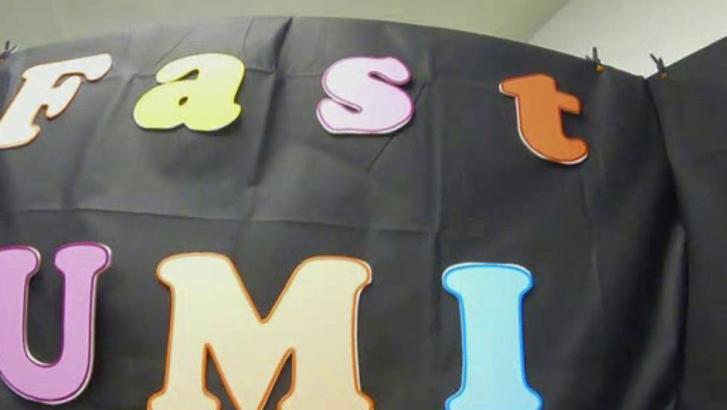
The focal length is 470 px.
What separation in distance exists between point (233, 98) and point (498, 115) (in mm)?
557

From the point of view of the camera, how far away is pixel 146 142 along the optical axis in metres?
0.837

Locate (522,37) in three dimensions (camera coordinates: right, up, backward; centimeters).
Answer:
(89.2, 118.8, -242.8)

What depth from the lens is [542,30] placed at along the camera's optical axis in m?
2.254

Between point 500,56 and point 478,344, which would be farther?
point 500,56

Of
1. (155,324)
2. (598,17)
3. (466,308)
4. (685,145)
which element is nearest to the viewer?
(155,324)

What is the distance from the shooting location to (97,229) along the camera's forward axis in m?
0.734

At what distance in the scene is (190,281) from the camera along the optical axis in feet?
2.331

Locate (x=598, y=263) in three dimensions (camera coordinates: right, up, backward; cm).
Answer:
(47.3, -10.6, -82.4)

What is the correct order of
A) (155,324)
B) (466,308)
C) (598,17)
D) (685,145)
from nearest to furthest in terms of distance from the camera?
1. (155,324)
2. (466,308)
3. (685,145)
4. (598,17)

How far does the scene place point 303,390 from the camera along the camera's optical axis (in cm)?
65.3

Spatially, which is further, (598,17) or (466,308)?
(598,17)

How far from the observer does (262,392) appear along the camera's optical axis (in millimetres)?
643

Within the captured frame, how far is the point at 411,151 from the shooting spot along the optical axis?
0.897 metres

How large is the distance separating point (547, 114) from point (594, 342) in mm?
588

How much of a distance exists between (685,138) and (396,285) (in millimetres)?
879

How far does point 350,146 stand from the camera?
0.887 metres

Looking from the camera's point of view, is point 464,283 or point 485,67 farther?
point 485,67

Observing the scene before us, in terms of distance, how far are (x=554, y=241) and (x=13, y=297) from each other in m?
1.042

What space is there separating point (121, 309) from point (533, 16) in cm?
250.1

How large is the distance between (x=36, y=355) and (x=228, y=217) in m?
0.453

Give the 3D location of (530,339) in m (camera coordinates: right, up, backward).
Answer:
(0.302, -0.259, -0.737)

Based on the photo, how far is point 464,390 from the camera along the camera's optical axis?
0.679 m
